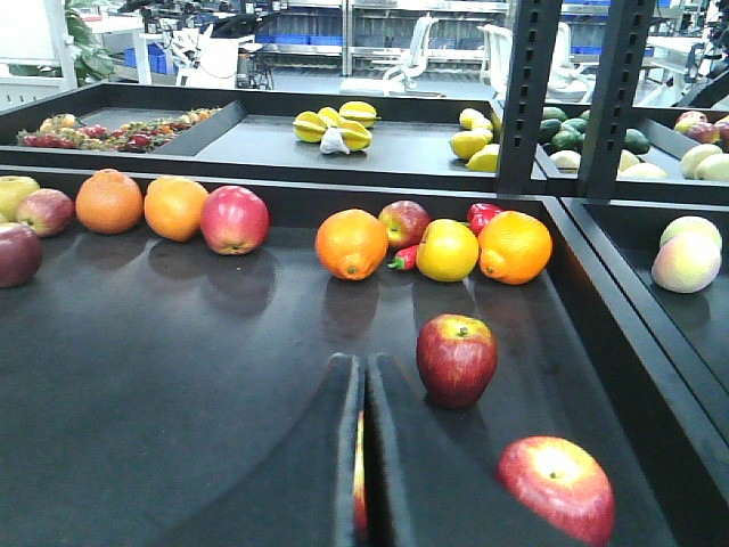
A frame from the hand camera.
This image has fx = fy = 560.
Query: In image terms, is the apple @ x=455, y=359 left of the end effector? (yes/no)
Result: no
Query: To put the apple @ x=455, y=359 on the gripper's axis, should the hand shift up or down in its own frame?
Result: down
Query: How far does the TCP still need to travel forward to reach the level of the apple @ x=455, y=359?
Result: 32.5 centimetres
